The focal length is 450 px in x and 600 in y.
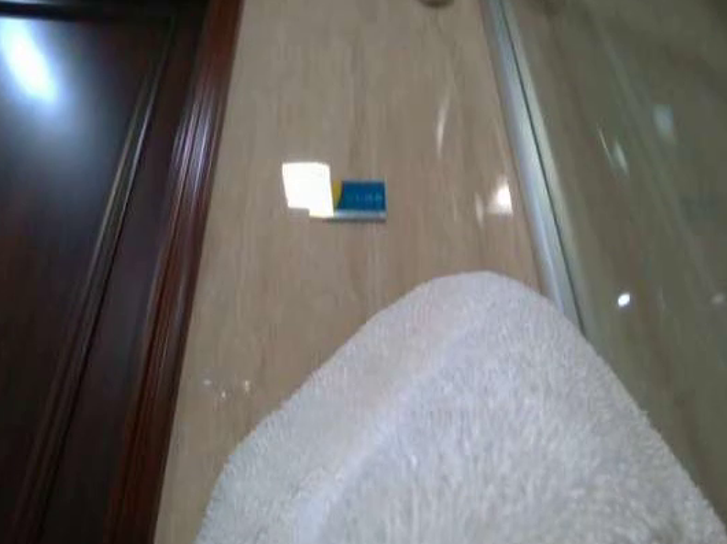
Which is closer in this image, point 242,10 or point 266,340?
point 266,340

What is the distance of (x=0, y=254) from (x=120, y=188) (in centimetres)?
19.6

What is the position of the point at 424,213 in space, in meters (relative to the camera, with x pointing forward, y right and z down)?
(0.711, 0.096, -0.071)

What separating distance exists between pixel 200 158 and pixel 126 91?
1.038 feet

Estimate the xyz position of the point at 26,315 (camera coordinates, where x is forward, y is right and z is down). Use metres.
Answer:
(0.699, -0.524, 0.051)

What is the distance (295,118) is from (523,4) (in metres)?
0.467

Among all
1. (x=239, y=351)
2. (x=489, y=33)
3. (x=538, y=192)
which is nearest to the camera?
(x=239, y=351)

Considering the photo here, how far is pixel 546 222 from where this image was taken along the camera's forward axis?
681 mm

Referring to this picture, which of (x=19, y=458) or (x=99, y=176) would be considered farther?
(x=99, y=176)

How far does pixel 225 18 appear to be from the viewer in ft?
2.899

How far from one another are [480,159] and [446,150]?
0.060 m

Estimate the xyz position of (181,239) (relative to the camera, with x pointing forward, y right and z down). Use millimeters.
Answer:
(644, -261, -36)

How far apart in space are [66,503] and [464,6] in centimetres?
96.7

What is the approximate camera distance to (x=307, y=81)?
0.829 m

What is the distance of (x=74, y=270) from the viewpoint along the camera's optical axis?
2.401ft

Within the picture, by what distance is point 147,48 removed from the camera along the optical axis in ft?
3.138

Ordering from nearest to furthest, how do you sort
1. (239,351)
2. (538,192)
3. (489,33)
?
(239,351) → (538,192) → (489,33)

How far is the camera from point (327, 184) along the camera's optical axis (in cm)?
72.6

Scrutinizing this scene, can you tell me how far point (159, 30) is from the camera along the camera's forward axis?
983mm

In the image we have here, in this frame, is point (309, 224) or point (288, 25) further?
point (288, 25)

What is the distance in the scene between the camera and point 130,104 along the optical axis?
34.78 inches

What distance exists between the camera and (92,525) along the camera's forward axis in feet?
1.912

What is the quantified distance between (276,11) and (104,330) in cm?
56.6
